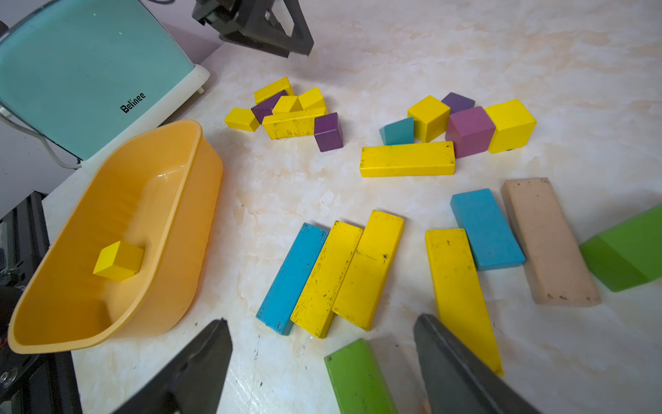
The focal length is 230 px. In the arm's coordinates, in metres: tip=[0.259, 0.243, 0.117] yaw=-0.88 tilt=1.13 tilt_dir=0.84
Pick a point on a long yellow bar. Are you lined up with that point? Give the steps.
Long yellow bar: at (357, 301)
Going straight down, the gripper lands at: (356, 351)
Error right in the image ~ 0.001 m
Error up in the image ~ 0.033 m
Image right, in the arm's axes = (cos(yaw), sin(yaw)) = (cos(-0.88), sin(-0.88)) = (0.637, -0.771)
Image up, in the arm's axes = (-sin(yaw), cos(yaw)) = (0.771, 0.637)
Move = error right * image right + error up * image up = 0.001 * (0.637, -0.771) + 0.033 * (0.771, 0.637) = (0.026, 0.020) m
New position = tip + move = (0.259, 0.243) + (0.026, 0.020) = (0.285, 0.263) m
Distance to move = sqrt(0.026**2 + 0.020**2) = 0.033 m
Lined up (within 0.02 m)? 0.033 >= 0.02, so no
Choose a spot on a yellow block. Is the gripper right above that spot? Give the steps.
Yellow block: at (311, 315)
Going straight down, the gripper lands at: (356, 351)
Error right in the image ~ -0.037 m
Error up in the image ~ 0.026 m
Image right, in the arm's axes = (cos(yaw), sin(yaw)) = (cos(-0.88), sin(-0.88)) = (0.637, -0.771)
Image up, in the arm's axes = (-sin(yaw), cos(yaw)) = (0.771, 0.637)
Move = error right * image right + error up * image up = -0.037 * (0.637, -0.771) + 0.026 * (0.771, 0.637) = (-0.004, 0.045) m
New position = tip + move = (0.259, 0.243) + (-0.004, 0.045) = (0.255, 0.288) m
Distance to move = sqrt((-0.004)**2 + 0.045**2) = 0.045 m
Lined up (within 0.02 m)? 0.045 >= 0.02, so no
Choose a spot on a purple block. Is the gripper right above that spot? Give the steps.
Purple block: at (470, 131)
Going straight down, the gripper lands at: (356, 351)
Error right in the image ~ 0.119 m
Error up in the image ~ 0.158 m
Image right, in the arm's axes = (cos(yaw), sin(yaw)) = (cos(-0.88), sin(-0.88)) = (0.637, -0.771)
Image up, in the arm's axes = (-sin(yaw), cos(yaw)) = (0.771, 0.637)
Move = error right * image right + error up * image up = 0.119 * (0.637, -0.771) + 0.158 * (0.771, 0.637) = (0.198, 0.009) m
New position = tip + move = (0.259, 0.243) + (0.198, 0.009) = (0.457, 0.252) m
Distance to move = sqrt(0.198**2 + 0.009**2) = 0.198 m
Lined up (within 0.02 m)? 0.198 >= 0.02, so no
